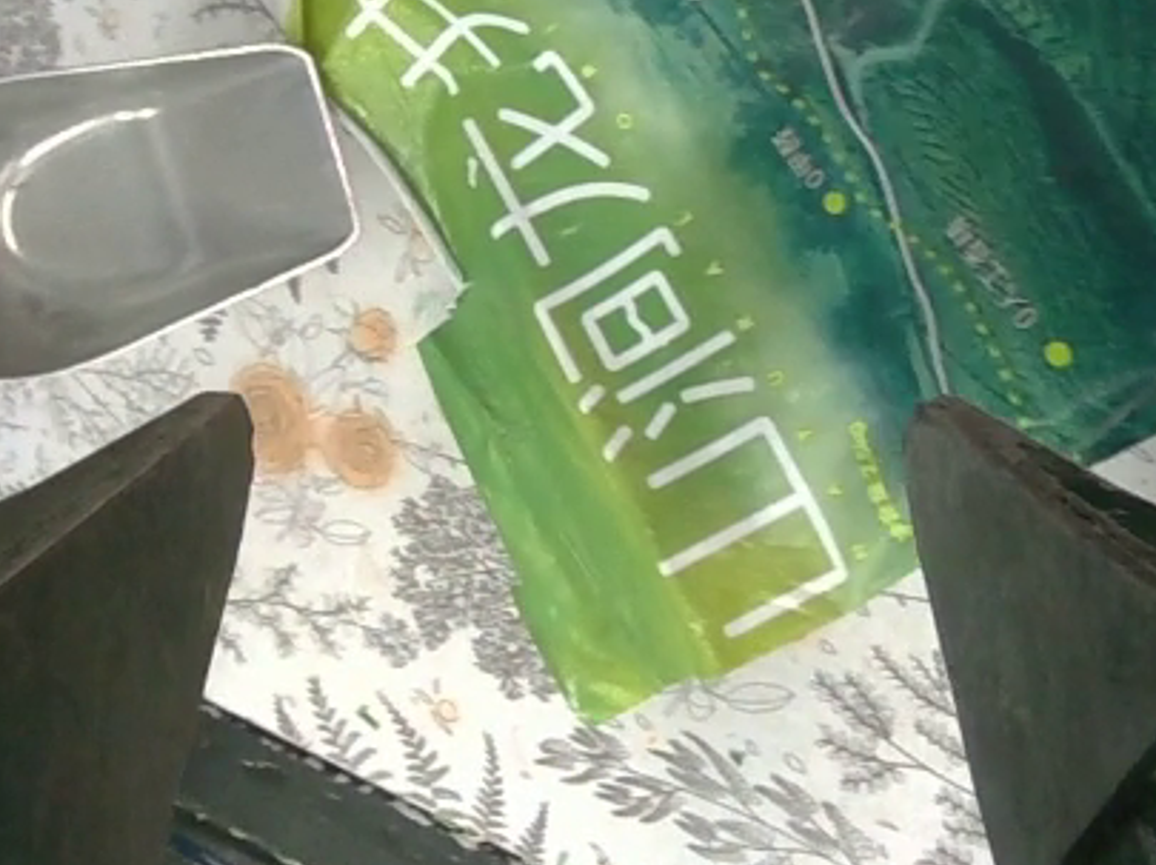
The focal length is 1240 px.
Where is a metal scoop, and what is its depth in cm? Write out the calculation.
Position in the image: (109, 209)
Opposite edges: (68, 70), (136, 344)
Size in the image = sqrt((136 - 68)^2 + (344 - 70)^2) = 282 px
Real size: about 7.7 cm
Depth = focal length * real size / size in the image = 1240 * 7.7 / 282 = 33.9 cm
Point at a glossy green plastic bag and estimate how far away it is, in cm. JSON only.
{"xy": [960, 118], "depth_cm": 24.2}
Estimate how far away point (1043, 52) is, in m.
0.23
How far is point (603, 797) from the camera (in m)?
0.38
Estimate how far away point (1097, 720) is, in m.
0.09
